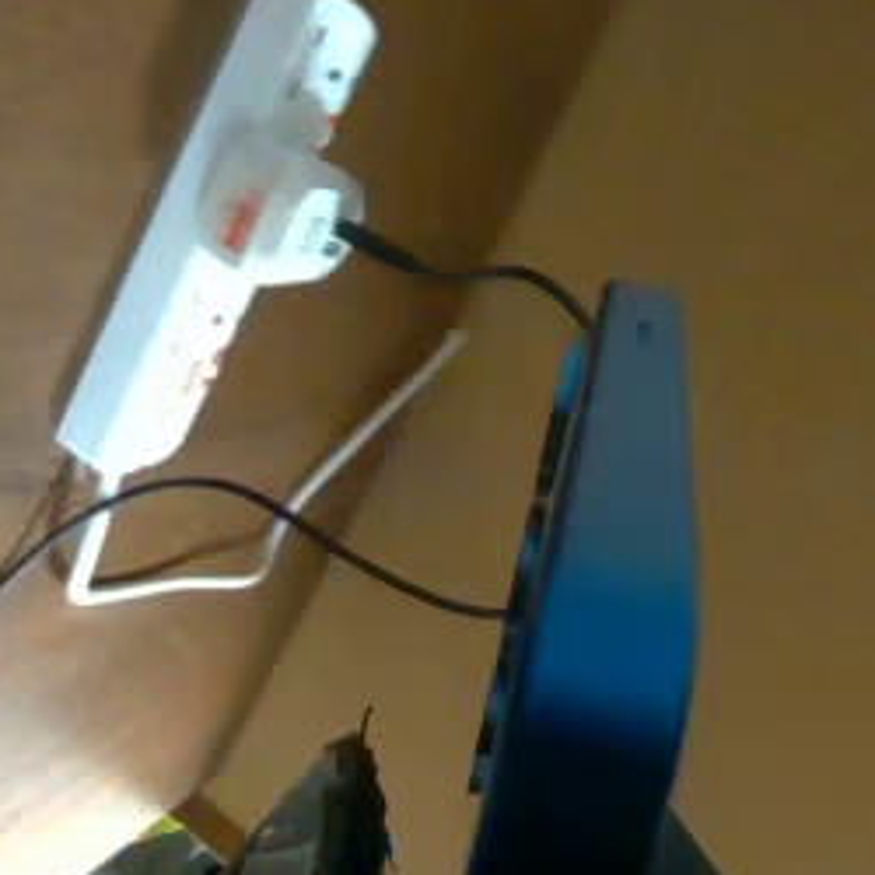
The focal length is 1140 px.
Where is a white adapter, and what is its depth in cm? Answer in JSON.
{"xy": [253, 204], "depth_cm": 39.7}
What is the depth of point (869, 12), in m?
0.722
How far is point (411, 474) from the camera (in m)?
0.856
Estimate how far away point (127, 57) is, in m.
0.370
